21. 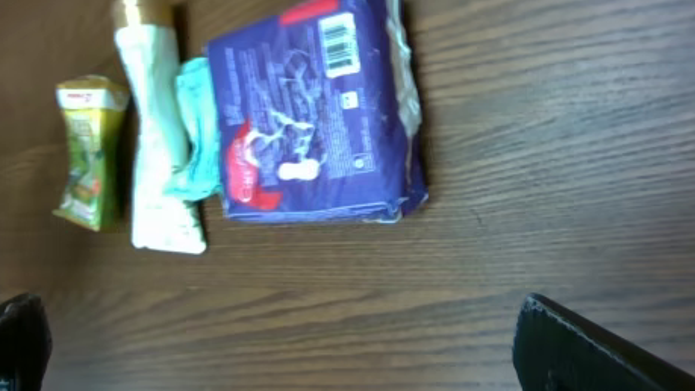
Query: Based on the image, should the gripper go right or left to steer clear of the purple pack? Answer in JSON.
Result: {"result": "left"}
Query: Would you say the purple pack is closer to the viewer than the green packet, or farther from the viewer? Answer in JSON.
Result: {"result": "closer"}
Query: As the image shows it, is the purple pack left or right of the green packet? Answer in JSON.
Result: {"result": "right"}
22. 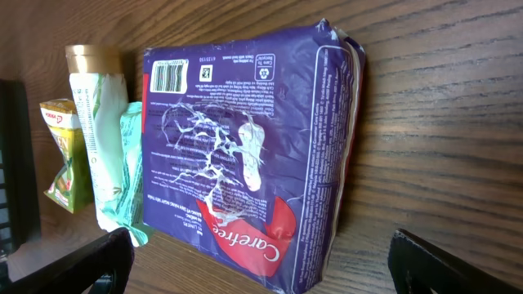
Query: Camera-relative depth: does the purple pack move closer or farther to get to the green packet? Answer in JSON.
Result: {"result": "farther"}
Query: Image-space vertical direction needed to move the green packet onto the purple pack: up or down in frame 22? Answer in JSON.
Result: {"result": "up"}
